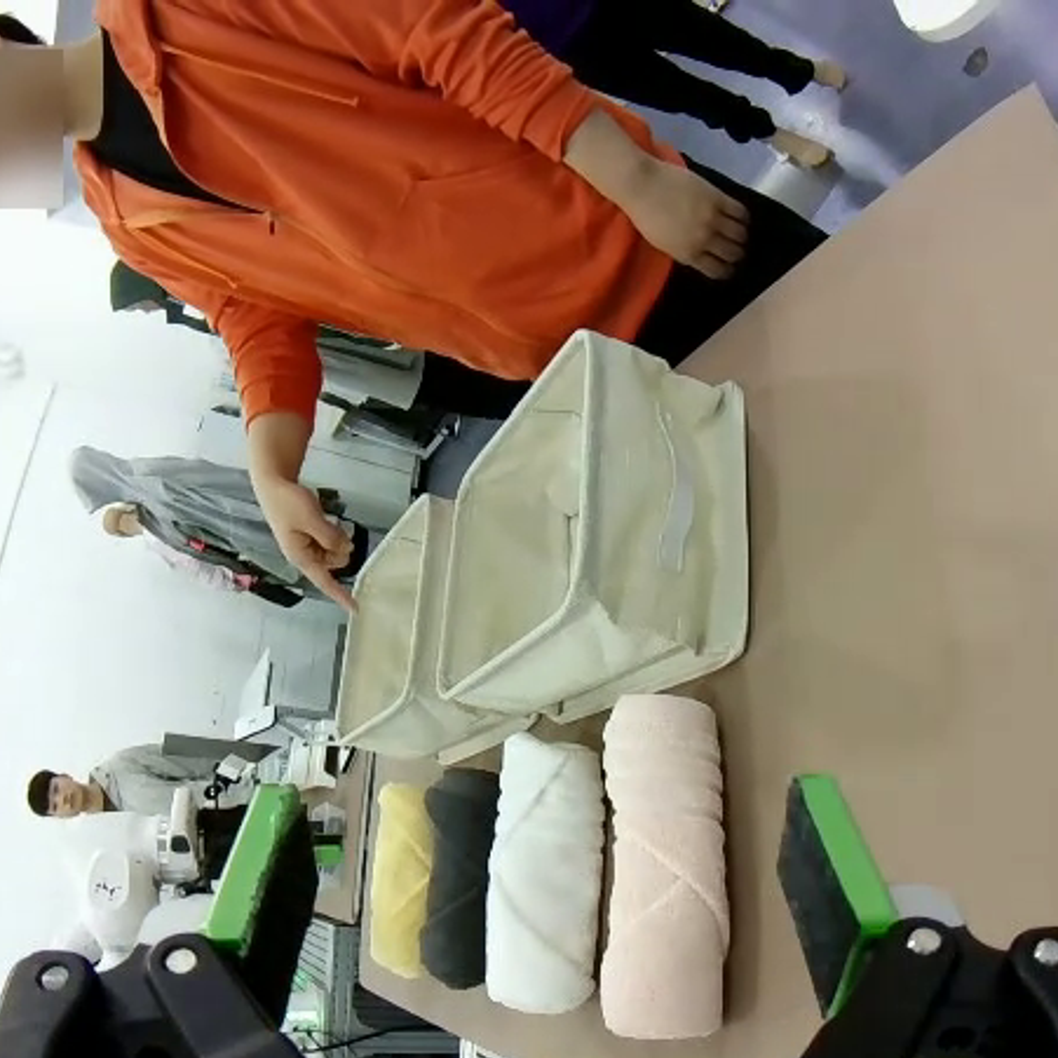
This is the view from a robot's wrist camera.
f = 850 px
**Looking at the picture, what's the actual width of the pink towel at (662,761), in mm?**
I'd put it at 67 mm.

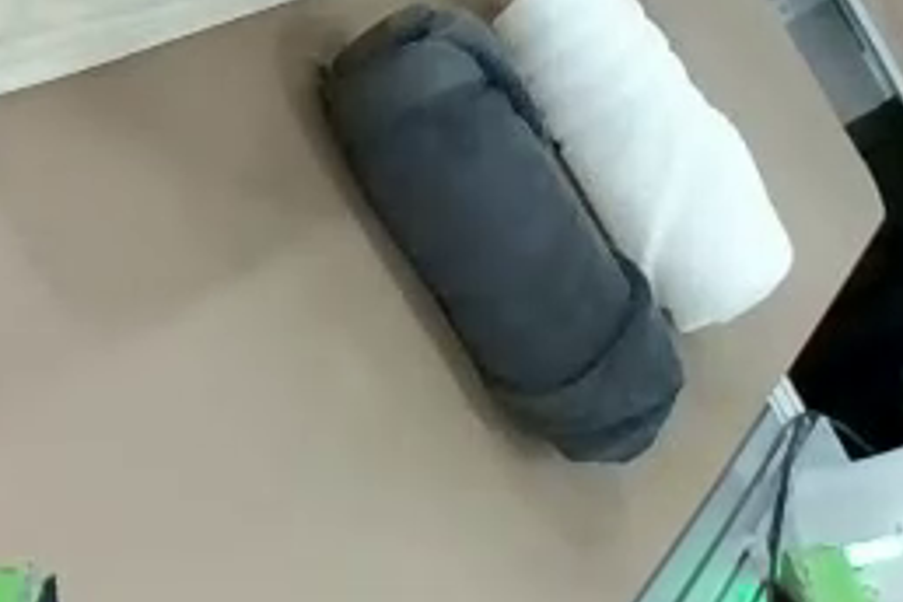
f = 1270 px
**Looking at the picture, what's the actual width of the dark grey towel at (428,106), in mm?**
I'd put it at 73 mm.

